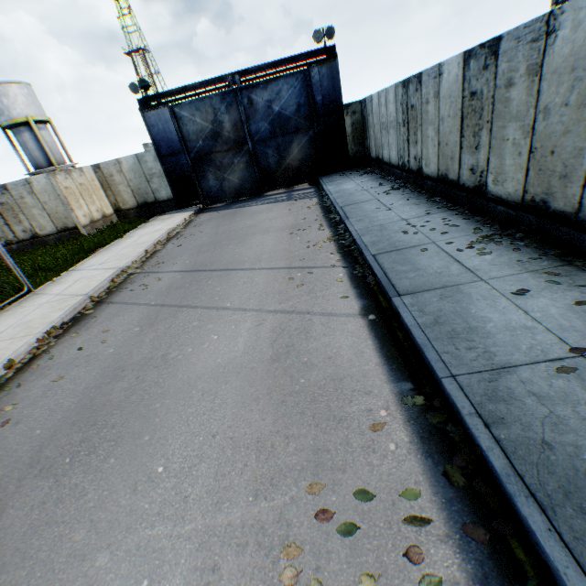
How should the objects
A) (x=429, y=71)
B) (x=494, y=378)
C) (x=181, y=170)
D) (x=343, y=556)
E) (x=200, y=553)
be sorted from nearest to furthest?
(x=343, y=556), (x=200, y=553), (x=494, y=378), (x=429, y=71), (x=181, y=170)

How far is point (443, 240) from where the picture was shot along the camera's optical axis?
20.9 ft

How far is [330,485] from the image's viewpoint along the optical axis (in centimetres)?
276

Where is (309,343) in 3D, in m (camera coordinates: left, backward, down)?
(-0.27, -4.63, 0.80)

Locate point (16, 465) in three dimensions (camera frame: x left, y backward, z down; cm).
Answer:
(357, -379, 223)

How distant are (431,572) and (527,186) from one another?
20.3ft

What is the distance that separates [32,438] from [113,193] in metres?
18.2

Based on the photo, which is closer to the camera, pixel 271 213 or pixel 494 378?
pixel 494 378

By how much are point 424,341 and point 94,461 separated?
4.40 meters

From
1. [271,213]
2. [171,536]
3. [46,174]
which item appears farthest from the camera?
[46,174]

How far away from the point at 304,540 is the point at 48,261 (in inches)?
588

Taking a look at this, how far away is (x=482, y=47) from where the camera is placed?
5898mm

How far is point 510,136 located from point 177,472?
7.76 m

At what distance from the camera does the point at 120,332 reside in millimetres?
6352

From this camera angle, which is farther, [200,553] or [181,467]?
[181,467]

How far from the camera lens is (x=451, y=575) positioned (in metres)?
2.07

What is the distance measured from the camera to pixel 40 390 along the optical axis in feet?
16.8

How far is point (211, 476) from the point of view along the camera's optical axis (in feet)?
10.1

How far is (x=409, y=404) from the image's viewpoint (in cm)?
332

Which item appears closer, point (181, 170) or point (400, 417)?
point (400, 417)

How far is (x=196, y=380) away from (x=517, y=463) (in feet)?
12.8

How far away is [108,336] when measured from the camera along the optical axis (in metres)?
6.32

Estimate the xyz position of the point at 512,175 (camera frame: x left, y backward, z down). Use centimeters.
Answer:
(-433, -579, -232)
